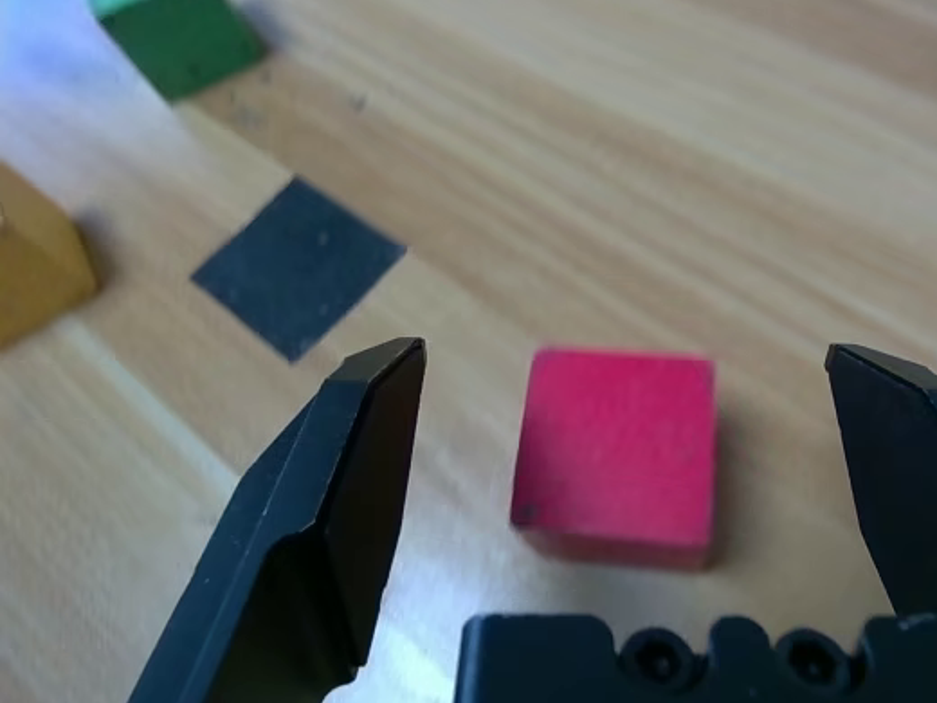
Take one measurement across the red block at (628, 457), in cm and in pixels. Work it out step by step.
Actual span ≈ 3.9 cm
Opposite edges: (518, 450), (714, 463)
Span in the image = √((714 - 518)² + (463 - 450)²) = 196 px
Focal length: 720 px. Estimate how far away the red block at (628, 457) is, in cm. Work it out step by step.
Distance from the camera = focal length × actual span / span in the image = 720 × 3.9 / 196 = 14.3 cm
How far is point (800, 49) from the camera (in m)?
0.24
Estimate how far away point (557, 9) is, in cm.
27.3
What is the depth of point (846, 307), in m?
0.19
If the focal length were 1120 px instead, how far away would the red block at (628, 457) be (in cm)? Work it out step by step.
Distance from the camera = focal length × actual span / span in the image = 1120 × 3.9 / 196 = 22.3 cm
